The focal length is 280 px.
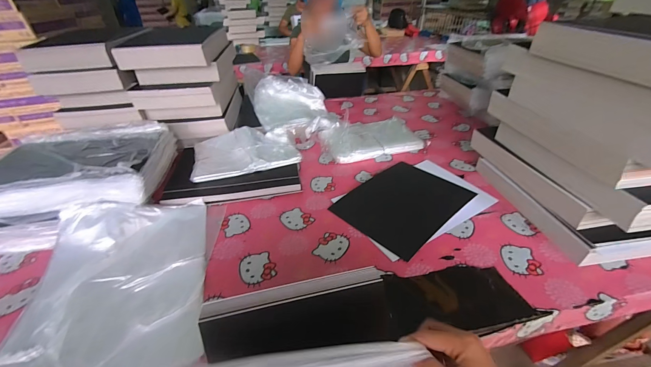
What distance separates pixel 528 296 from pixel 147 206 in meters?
0.877

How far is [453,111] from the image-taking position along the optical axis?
4.329 ft

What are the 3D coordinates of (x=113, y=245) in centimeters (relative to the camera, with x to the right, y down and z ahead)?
(-48.3, 14.2, 64.8)

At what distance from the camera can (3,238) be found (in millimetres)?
654

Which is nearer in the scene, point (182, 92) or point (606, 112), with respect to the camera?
point (606, 112)

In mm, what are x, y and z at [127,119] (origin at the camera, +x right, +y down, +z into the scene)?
(-692, -222, 991)

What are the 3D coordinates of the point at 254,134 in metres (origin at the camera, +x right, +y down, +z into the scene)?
(-0.247, -0.171, 0.986)

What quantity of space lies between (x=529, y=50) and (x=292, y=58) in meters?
1.177

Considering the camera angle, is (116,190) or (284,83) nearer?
(116,190)

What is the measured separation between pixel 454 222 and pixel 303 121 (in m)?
0.665

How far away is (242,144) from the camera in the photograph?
952 millimetres

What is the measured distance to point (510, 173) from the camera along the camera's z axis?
0.777 meters

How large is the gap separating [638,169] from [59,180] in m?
1.181

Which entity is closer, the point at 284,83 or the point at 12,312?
the point at 12,312

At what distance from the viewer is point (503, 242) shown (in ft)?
2.155

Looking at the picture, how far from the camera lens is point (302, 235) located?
2.265 feet

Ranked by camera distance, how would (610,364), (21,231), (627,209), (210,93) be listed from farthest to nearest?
1. (610,364)
2. (210,93)
3. (21,231)
4. (627,209)

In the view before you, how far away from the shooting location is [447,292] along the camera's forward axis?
21.71 inches

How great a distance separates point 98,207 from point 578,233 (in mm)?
1074

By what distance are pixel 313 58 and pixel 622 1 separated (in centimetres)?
105.2

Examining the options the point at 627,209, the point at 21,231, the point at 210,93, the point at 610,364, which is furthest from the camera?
the point at 610,364

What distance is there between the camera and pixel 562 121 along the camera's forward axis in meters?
0.640

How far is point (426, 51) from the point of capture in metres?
2.584
